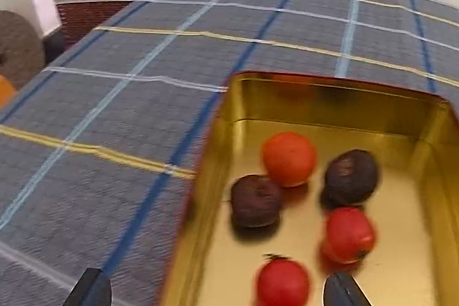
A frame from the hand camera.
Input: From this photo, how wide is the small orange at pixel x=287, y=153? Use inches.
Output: 1.5
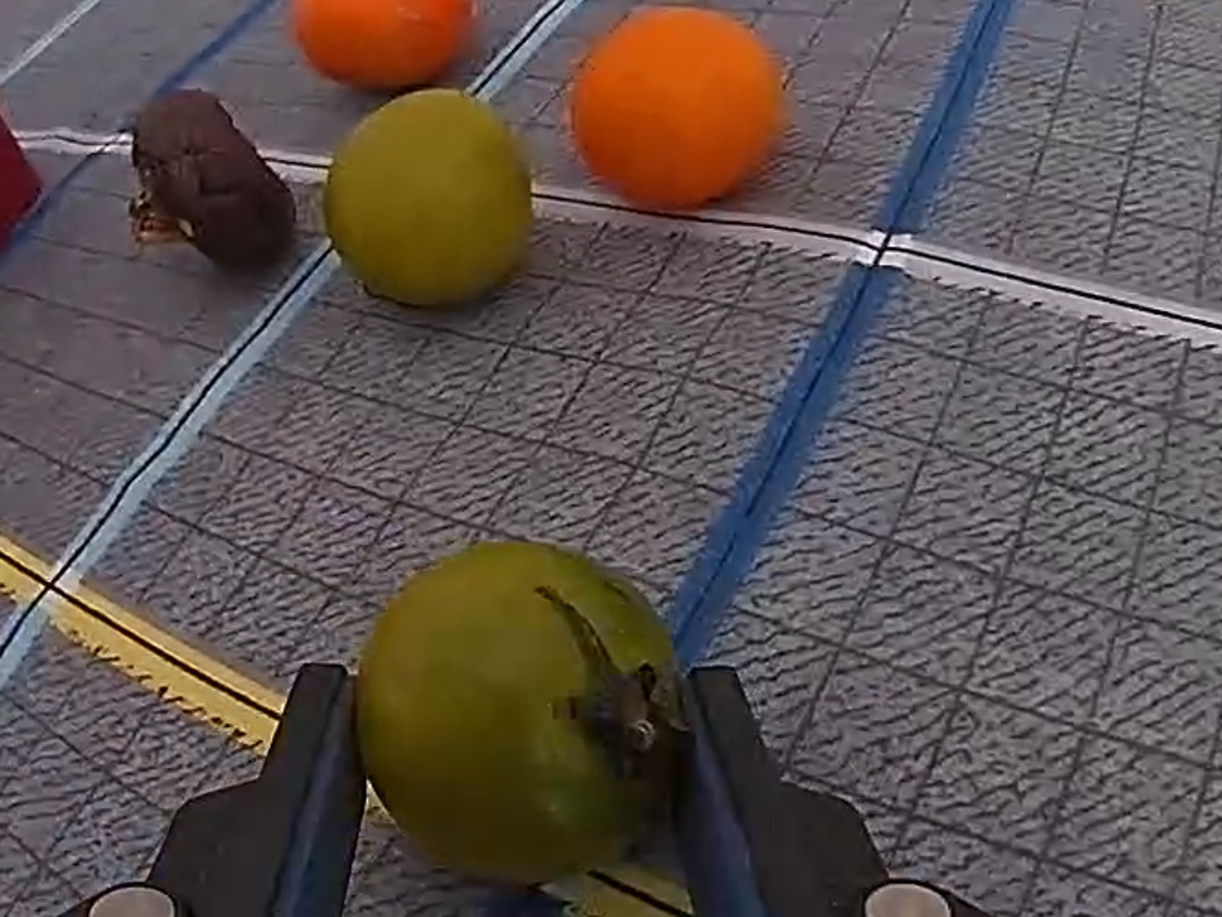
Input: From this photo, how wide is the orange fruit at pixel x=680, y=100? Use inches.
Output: 1.5
